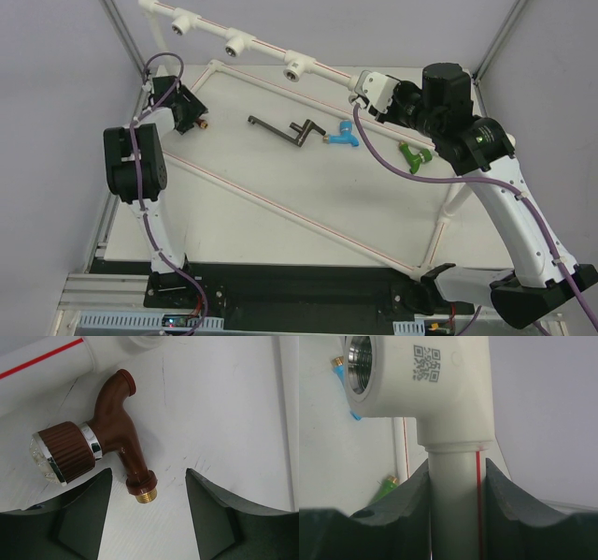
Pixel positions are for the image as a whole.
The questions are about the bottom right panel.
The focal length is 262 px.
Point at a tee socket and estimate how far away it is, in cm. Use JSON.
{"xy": [358, 352], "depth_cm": 9.6}
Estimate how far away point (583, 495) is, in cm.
66.0
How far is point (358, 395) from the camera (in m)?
0.09
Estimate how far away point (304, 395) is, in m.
0.41
